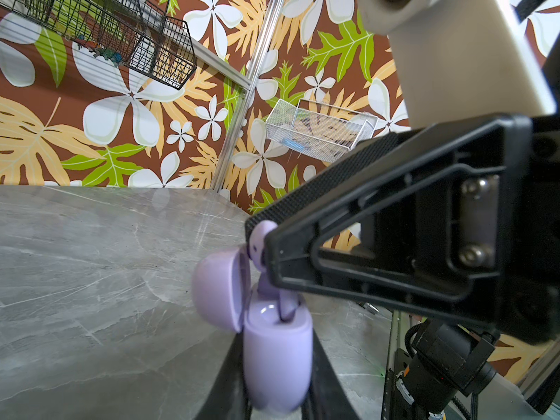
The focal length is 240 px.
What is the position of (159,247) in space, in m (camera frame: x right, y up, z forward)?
(-0.239, -0.069, 0.459)

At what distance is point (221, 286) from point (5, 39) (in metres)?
0.610

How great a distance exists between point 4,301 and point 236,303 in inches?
14.04

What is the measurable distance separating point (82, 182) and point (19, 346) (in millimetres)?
446

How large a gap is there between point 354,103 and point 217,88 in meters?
0.440

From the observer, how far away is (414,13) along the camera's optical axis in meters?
0.092

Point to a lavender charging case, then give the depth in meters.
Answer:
(277, 349), 0.062 meters

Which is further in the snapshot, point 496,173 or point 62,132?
point 62,132

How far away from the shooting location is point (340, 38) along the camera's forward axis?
712mm

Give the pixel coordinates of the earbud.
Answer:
[259,240]

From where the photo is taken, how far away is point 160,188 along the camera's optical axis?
0.706 meters

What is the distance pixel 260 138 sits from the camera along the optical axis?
87.2cm

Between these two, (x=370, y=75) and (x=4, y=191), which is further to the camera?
(x=370, y=75)

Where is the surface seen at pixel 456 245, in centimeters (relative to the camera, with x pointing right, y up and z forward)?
(5.9, -1.1, 8.1)

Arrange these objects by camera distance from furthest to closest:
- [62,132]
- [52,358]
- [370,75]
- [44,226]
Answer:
1. [370,75]
2. [62,132]
3. [44,226]
4. [52,358]

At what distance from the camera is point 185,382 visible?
0.876 feet

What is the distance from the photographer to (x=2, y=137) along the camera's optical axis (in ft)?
1.389

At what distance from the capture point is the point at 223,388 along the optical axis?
0.214 feet

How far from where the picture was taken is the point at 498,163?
0.230 feet
